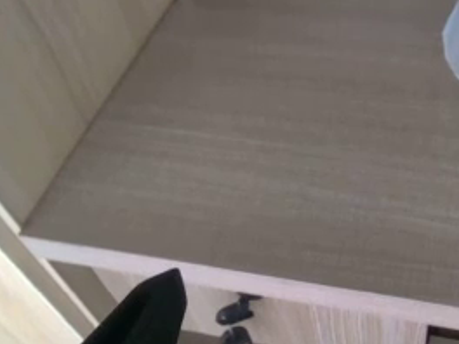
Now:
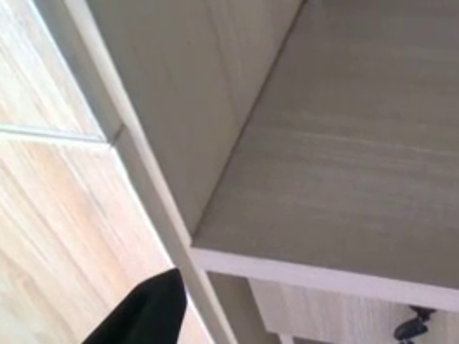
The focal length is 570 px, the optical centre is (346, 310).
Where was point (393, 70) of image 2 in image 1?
[246, 66]
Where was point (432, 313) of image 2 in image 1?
[257, 299]
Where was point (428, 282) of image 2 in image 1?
[237, 268]
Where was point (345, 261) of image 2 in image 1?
[159, 247]
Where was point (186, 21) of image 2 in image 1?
out of view
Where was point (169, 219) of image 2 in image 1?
out of view
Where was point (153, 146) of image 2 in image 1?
out of view
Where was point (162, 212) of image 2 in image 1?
out of view
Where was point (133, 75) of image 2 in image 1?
out of view
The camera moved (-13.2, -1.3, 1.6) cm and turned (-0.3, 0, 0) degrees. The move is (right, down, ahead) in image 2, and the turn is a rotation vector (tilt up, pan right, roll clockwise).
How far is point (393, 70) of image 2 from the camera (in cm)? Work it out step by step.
Match in image 1: (246, 66)
Lens distortion: small
Without the rotation = (246, 66) rotated by (0.3, 0, 0) degrees = (246, 62)
Shift in x = 246 − 393 = -147 px
Pixels from centre = 246 − 346 = -100 px
Depth = (focal length × move right − pixels from centre × move ahead) / shift = (570 × (-13.2) − (-100) × 1.6) / (-147) = (-7524 − (-160)) / (-147) = -7364 / (-147) = 50.1 cm
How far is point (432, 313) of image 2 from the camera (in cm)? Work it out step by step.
Match in image 1: (257, 299)
Lens distortion: small
Without the rotation = (257, 299) rotated by (0.3, 0, 0) degrees = (257, 296)
Shift in x = 257 − 432 = -175 px
Pixels from centre = 257 − 346 = -89 px
Depth = (focal length × move right − pixels from centre × move ahead) / shift = (570 × (-13.2) − (-89) × 1.6) / (-175) = (-7524 − (-142.4)) / (-175) = -7381.6 / (-175) = 42.2 cm
